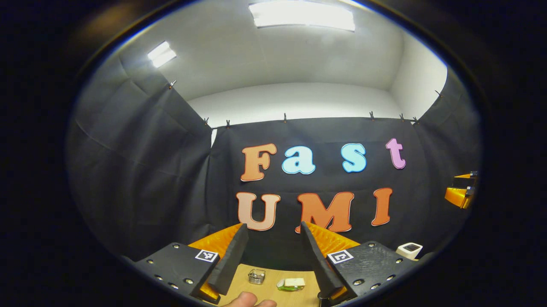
[INFO] measured depth of the surface at (237, 81): 2.44 meters
[INFO] range to the surface at (379, 134): 0.83 meters
[INFO] closer: the surface at (324, 97) or the surface at (215, 136): the surface at (215, 136)
[INFO] the surface at (219, 97) depth value: 2.63 meters
[INFO] line length the surface at (215, 136) to the surface at (219, 97): 1.99 meters
[INFO] distant one of the surface at (274, 108), the surface at (301, 199): the surface at (274, 108)
[INFO] true distance the surface at (324, 97) to the surface at (301, 199): 2.18 meters
